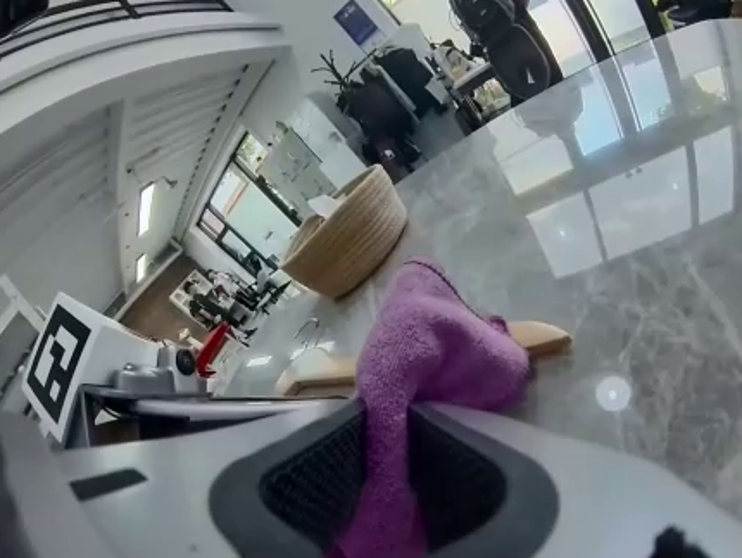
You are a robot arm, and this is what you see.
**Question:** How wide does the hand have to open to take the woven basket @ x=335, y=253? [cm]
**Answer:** 8.7 centimetres

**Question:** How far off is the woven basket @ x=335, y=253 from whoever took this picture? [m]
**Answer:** 0.315 metres

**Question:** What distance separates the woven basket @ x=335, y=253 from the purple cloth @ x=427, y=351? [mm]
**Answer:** 235 millimetres

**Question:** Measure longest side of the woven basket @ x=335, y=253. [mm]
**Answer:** 183 millimetres

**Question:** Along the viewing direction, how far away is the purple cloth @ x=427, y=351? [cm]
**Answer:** 10.0 centimetres

